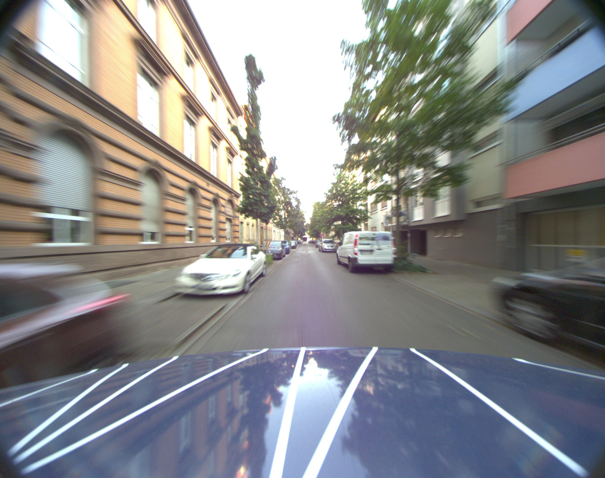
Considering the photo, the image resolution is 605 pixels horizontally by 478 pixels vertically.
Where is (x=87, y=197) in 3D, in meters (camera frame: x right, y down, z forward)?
(-6.78, -1.38, 6.65)

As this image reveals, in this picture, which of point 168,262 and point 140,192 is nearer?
point 140,192

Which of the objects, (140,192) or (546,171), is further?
(140,192)

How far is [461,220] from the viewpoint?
1094cm

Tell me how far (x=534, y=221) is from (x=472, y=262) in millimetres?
3097

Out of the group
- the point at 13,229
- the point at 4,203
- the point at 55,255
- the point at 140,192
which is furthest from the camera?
the point at 140,192

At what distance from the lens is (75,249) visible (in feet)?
21.0

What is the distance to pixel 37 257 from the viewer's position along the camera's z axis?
204 inches

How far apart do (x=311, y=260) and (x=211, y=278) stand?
11.2m

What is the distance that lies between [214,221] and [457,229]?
52.0ft

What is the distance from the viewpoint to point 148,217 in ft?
30.7

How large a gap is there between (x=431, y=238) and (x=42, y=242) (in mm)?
17552

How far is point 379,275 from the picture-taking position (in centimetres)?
1004

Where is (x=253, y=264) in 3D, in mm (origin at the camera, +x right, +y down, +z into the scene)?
(-1696, 772, 7176)

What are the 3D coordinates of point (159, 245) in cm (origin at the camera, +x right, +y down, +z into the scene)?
(-669, 18, 988)

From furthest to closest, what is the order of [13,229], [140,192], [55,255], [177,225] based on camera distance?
[177,225], [140,192], [55,255], [13,229]

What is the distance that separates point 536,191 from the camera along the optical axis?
6510 mm

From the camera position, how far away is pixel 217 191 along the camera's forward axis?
16.0 metres

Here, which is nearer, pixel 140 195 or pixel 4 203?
pixel 4 203

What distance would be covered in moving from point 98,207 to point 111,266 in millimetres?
1976

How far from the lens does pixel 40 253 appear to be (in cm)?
548

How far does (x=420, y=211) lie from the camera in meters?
14.6

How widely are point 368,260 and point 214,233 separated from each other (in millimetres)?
11944
